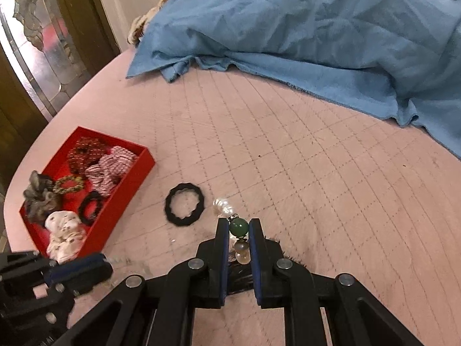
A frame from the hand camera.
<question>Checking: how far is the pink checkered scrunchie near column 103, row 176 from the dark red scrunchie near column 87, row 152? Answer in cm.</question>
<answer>8.4</answer>
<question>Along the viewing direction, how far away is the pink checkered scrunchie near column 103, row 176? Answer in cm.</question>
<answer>25.8</answer>
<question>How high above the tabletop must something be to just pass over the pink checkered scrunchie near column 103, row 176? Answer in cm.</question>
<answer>3.9</answer>
